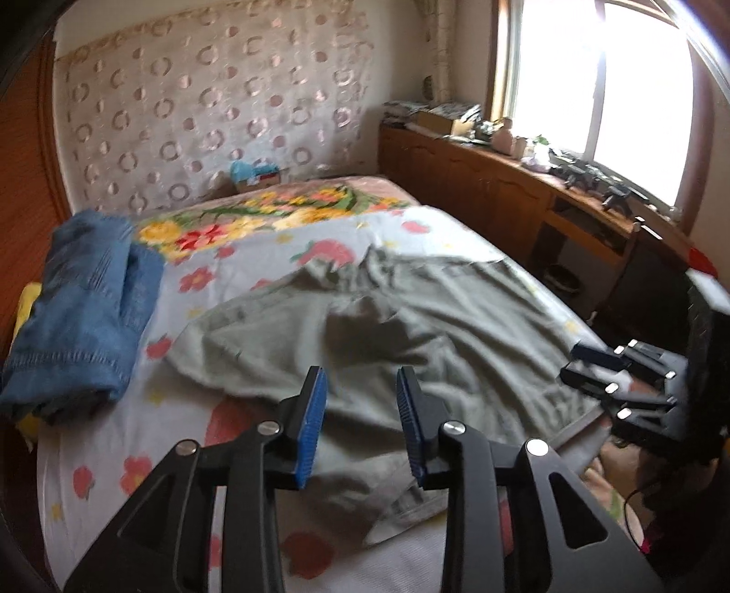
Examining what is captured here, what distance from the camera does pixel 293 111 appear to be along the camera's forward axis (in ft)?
5.218

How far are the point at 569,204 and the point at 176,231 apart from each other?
1792mm

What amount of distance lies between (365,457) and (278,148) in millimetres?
2068

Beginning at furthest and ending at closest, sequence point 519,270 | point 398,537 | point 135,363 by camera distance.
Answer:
point 519,270, point 135,363, point 398,537

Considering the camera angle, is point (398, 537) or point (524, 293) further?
point (524, 293)

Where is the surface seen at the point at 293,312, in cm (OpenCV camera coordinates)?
(-7.2, 0.9, 28.5)

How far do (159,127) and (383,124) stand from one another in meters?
1.682

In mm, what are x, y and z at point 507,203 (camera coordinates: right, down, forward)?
(746, -513, 1240)

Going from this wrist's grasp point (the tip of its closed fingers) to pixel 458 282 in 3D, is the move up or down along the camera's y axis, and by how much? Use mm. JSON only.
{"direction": "up", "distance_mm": 61}

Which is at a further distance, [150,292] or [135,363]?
[150,292]

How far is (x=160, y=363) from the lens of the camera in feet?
0.727

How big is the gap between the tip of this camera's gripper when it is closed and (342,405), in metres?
0.089

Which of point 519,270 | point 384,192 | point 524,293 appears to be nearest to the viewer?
point 524,293

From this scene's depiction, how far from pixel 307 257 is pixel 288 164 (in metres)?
1.817

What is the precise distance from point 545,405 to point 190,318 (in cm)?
37.3

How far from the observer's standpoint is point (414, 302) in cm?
29.8

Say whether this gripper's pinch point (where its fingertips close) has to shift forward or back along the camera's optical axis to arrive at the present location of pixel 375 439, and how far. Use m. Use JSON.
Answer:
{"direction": "forward", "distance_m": 0.055}

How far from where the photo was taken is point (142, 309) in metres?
0.246

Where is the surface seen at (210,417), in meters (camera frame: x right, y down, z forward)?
(-0.124, 0.093, 0.191)

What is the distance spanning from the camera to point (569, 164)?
100.6 cm

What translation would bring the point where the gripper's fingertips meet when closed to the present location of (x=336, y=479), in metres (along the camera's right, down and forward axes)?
(-0.017, 0.082, 0.028)

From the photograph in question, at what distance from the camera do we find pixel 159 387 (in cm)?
20.2

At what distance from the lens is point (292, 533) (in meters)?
0.133

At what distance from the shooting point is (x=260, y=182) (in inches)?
64.65

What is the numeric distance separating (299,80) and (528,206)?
1.659 metres

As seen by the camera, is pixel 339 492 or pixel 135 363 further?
pixel 135 363

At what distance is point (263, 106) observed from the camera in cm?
147.9
